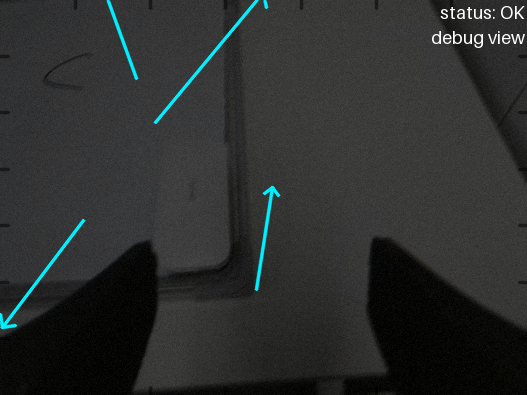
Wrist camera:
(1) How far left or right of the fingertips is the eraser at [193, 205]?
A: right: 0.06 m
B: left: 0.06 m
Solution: B
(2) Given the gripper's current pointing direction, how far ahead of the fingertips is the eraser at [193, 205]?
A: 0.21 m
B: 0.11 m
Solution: A
